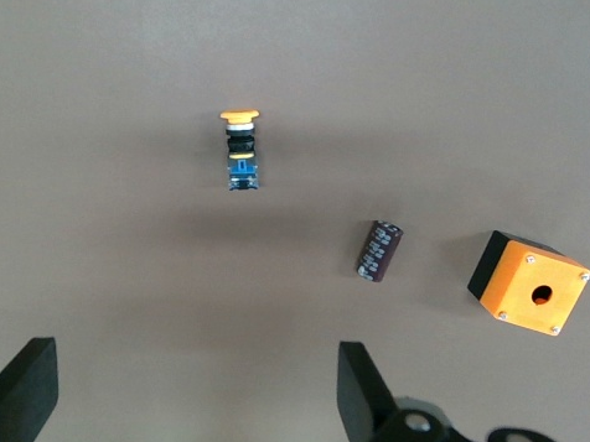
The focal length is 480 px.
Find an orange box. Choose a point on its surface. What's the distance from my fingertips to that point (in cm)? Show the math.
Where the fingertips would meet: pixel (202, 353), depth ≈ 16.4 cm
Orange box: pixel (532, 282), depth ≈ 47.7 cm
Ahead = object depth - fingertip depth = 47.7 - 16.4 = 31.3 cm
Right of the fingertips ≈ 31.0 cm
Down from the fingertips ≈ 4.5 cm
Distance = √(ahead² + right² + down²) = √(31.3² + 31.0² + 4.5²) = 44.3 cm
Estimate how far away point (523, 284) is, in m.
0.477
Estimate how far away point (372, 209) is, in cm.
52.8
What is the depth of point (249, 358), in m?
0.579
